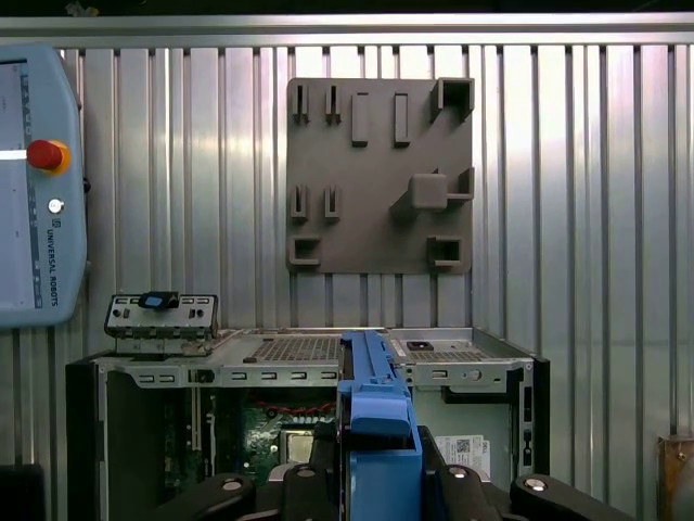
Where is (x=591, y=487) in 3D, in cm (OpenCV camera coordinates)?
(28.6, 26.0, 49.6)

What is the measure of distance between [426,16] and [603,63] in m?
0.213

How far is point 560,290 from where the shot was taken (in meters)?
0.492

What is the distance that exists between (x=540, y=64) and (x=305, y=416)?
18.79 inches

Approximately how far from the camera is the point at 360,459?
0.120 meters

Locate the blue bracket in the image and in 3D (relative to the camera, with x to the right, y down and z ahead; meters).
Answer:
[376, 407], at (0.009, 0.041, 0.125)

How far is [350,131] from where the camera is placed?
47.5 cm

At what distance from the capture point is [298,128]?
477 mm

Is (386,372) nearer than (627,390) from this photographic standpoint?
Yes

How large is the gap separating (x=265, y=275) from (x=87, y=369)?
20.9cm

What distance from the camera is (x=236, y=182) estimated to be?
0.484m

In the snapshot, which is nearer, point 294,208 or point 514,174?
point 294,208

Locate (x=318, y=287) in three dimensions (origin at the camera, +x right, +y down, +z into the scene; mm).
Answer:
(-33, 24, 486)

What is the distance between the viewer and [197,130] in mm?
484

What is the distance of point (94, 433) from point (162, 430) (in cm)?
15.6

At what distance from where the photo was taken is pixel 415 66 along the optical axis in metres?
0.486

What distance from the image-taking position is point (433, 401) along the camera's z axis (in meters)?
0.331

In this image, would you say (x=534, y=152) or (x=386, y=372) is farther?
(x=534, y=152)
